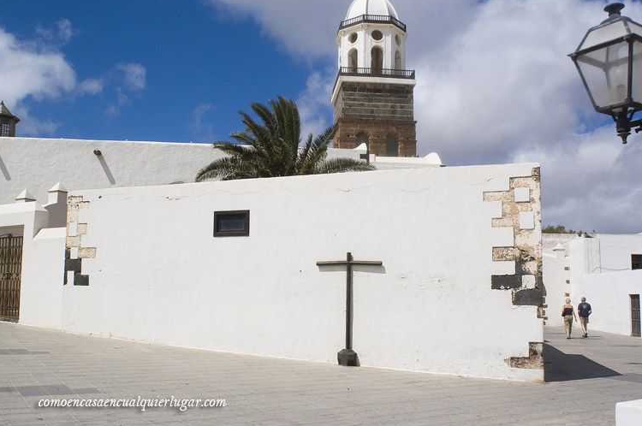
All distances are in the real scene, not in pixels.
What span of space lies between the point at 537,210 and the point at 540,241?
0.45 meters

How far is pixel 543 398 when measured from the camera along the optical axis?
742 centimetres

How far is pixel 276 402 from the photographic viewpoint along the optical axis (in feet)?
21.5

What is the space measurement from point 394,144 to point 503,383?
27.9 meters

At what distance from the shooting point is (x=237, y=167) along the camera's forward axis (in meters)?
18.6

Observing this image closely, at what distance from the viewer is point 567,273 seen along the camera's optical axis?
87.4 ft

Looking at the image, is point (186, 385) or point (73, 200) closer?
point (186, 385)

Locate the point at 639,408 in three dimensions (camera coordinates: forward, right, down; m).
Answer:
(3.33, 1.72, 1.06)

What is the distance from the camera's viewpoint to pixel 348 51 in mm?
35239

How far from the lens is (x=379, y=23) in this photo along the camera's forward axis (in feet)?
112

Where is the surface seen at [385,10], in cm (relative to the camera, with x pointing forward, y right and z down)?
(3489, 364, -1141)

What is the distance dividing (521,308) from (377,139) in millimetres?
26574

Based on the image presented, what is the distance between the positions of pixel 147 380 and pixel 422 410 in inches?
129

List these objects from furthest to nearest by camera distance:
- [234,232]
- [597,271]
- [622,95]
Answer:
[597,271]
[234,232]
[622,95]

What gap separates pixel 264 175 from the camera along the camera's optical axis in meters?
18.4

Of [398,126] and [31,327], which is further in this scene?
[398,126]

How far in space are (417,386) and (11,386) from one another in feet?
15.6

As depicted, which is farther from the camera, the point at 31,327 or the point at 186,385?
the point at 31,327

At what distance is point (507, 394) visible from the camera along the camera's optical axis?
298 inches

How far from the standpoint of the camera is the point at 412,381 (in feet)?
27.3

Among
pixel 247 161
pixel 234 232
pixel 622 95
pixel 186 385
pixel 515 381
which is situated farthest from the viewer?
pixel 247 161

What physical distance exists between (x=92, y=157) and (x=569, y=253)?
1997 centimetres

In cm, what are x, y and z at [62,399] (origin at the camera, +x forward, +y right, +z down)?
(613, -255, 185)
